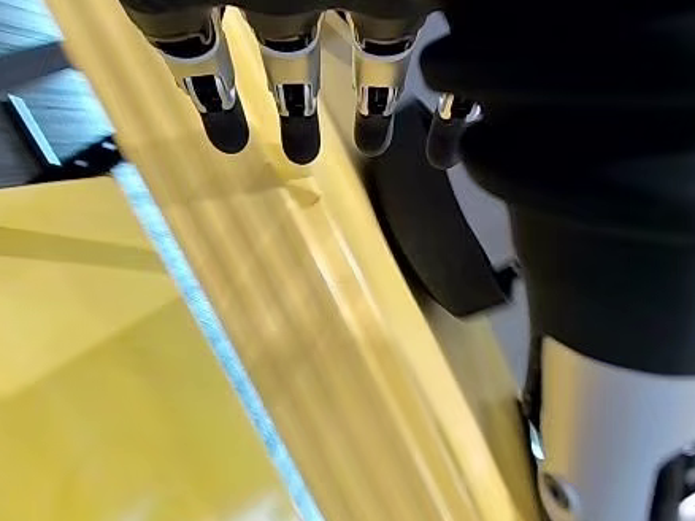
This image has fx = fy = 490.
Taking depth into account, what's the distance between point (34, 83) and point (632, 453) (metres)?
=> That's roughly 0.412 m.
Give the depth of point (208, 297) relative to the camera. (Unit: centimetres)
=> Roughly 17.0 cm from the viewpoint.
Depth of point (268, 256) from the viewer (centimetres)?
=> Depth: 16.4 cm.
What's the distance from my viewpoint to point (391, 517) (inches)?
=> It's about 6.7 in away.
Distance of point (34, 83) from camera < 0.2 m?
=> nope
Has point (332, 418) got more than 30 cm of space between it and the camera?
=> nope
